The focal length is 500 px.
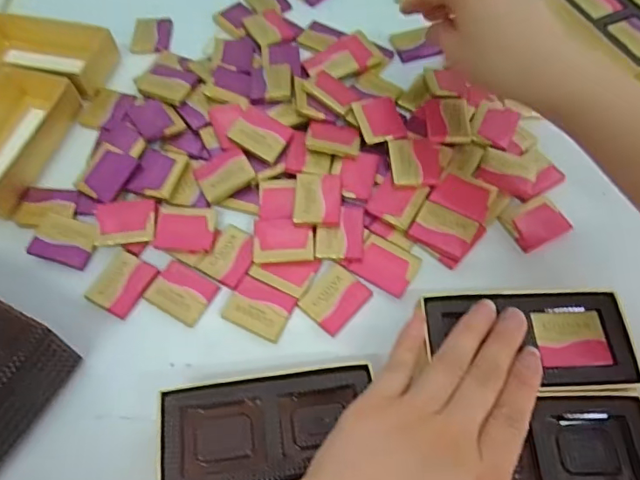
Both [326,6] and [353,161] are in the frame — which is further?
[326,6]

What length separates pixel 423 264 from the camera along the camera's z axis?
333mm

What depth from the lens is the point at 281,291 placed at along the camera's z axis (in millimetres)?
322

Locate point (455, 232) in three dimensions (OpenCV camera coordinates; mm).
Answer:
(91, -5, 335)

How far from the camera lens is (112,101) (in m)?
0.402

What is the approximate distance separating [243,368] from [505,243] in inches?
7.59

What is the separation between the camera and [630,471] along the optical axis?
0.250 metres

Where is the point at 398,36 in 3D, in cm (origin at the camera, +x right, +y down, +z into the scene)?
(6.9, -17.8, 43.7)

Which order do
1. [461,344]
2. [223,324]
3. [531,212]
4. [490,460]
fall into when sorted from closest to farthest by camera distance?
[490,460]
[461,344]
[223,324]
[531,212]

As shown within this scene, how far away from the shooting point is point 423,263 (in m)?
0.334

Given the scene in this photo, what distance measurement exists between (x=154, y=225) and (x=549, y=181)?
0.923 ft

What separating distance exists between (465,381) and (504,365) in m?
0.025

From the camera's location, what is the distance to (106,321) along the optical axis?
316mm

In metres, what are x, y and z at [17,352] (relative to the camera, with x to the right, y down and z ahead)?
(-0.155, 0.057, 0.255)

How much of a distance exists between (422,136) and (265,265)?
0.152 m

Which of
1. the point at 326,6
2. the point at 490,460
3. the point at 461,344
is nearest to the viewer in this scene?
the point at 490,460

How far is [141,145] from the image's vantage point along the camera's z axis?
371mm

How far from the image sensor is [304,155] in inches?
14.15

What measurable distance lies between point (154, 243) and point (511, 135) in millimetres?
272

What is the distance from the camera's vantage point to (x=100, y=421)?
0.948ft

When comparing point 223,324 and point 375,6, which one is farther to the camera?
point 375,6

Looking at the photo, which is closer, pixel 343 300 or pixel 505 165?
pixel 343 300

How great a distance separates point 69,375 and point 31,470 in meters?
0.053
